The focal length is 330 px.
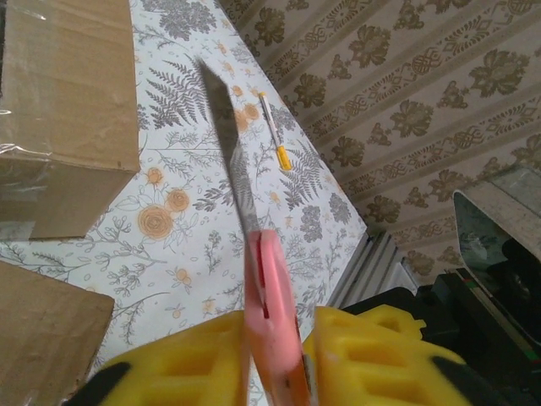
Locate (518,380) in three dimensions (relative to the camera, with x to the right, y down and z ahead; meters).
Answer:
(0.086, 0.062, 0.114)

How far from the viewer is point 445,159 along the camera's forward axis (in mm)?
566

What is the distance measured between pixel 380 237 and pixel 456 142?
237mm

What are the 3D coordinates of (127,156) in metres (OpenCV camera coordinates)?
(-0.086, -0.027, 0.192)

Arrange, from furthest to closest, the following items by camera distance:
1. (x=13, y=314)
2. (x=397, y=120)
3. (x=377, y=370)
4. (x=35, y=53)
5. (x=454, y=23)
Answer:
1. (x=397, y=120)
2. (x=454, y=23)
3. (x=35, y=53)
4. (x=13, y=314)
5. (x=377, y=370)

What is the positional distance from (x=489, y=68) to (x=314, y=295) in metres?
0.42

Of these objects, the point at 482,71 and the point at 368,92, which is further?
the point at 368,92

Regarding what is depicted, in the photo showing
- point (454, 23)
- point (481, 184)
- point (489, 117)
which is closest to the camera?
point (481, 184)

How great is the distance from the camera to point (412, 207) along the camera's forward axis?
0.64 m

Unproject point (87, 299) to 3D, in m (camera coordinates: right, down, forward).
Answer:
(-0.091, 0.047, 0.160)

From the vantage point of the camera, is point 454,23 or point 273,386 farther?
point 454,23

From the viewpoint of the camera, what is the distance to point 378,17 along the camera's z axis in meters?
0.52

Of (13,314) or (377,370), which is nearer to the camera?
(377,370)

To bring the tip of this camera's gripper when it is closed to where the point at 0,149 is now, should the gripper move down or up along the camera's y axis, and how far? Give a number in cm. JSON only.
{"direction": "up", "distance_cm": 6.0}

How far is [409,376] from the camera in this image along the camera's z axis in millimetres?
58

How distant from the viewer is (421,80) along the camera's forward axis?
0.53 metres

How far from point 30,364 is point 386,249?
632 millimetres

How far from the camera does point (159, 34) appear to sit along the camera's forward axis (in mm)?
461

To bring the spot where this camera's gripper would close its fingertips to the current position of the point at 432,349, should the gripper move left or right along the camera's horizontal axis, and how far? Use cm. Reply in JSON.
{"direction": "right", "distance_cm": 3.1}

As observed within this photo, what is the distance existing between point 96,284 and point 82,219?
0.272 ft

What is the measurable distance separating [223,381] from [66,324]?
126mm

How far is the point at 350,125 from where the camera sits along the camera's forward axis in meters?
0.63

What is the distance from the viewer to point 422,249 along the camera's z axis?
0.67 m

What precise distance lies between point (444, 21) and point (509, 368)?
20.13 inches

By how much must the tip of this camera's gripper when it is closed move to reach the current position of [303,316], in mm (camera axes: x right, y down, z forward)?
(42, 127, 375)

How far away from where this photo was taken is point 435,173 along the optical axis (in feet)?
1.92

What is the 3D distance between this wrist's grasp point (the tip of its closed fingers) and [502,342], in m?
0.09
